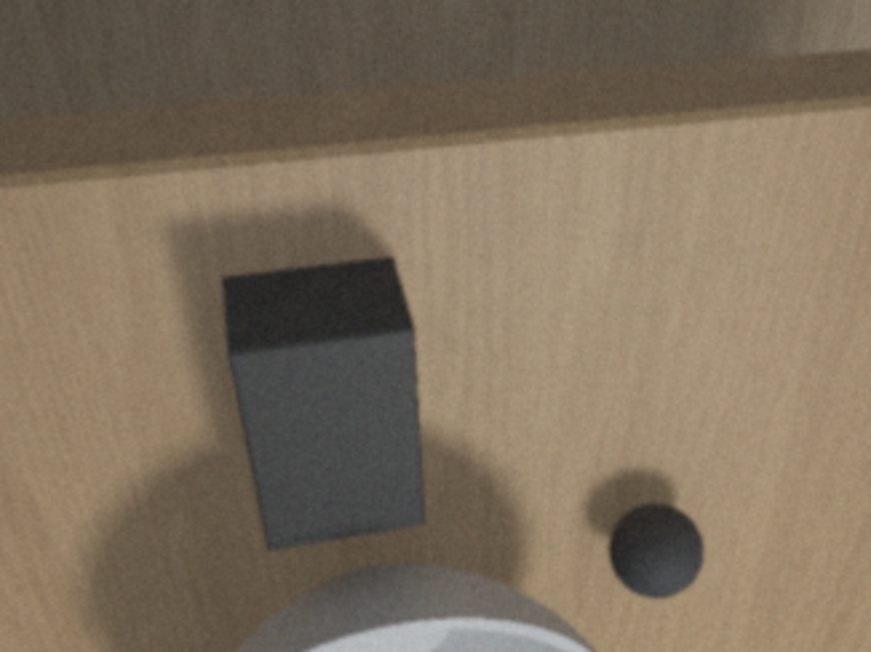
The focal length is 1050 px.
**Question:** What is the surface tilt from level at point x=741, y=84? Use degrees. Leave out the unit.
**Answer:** 90

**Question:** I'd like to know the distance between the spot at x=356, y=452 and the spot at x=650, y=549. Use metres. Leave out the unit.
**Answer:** 0.102

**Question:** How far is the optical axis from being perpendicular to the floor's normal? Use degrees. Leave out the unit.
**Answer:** 53

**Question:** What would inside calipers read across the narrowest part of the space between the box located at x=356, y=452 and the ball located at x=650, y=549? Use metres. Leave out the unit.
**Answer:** 0.069

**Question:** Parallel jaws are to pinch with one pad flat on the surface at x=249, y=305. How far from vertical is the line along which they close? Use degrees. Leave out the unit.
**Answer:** 90

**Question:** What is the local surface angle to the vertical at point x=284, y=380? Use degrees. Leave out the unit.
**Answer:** 90

